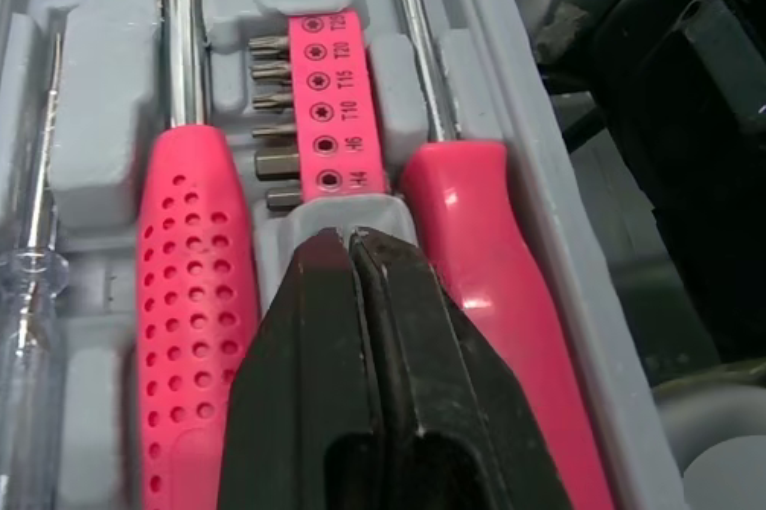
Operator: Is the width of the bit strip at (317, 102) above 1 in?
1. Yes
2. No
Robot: 2
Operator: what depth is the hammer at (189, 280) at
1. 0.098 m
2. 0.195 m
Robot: 1
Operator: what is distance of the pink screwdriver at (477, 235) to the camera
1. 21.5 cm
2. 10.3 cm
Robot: 2
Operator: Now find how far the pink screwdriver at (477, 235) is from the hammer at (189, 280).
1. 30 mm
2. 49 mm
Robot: 2
